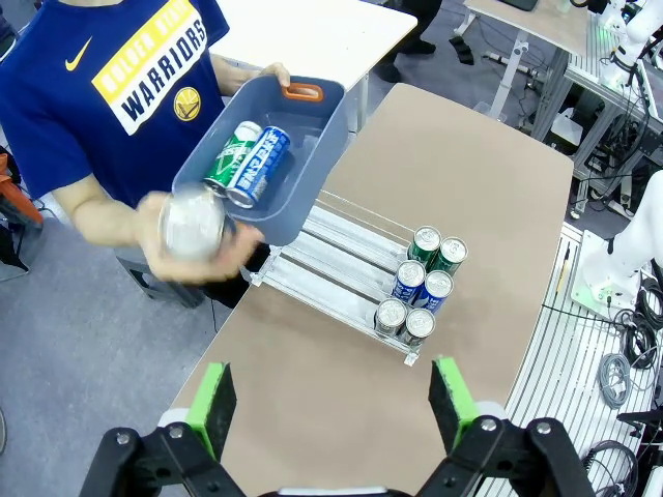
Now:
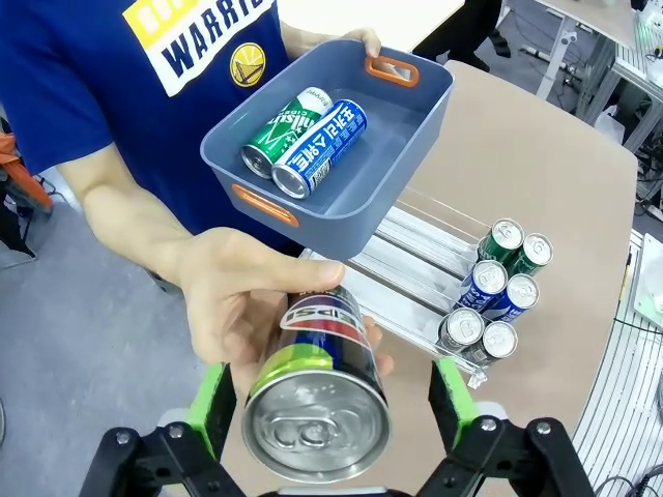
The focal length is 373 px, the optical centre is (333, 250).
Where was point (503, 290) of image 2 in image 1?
[422, 283]
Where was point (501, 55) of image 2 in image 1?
[465, 62]
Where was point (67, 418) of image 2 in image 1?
[65, 422]
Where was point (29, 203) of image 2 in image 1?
[20, 219]
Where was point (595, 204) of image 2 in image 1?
[525, 207]
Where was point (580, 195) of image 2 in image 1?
[511, 199]
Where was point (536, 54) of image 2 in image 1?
[499, 60]
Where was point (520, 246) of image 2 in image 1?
[438, 248]
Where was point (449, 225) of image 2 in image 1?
[388, 232]
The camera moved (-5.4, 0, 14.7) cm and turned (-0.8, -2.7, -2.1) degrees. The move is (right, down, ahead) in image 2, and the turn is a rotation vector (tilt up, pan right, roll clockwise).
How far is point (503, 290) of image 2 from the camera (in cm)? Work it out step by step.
Match in image 1: (422, 283)
Lens distortion: too large to triangulate
Depth by eye ≈ 48.6 cm
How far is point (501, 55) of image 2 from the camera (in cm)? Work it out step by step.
Match in image 1: (465, 62)
Lens distortion: too large to triangulate
Depth by eye ≈ 224.9 cm
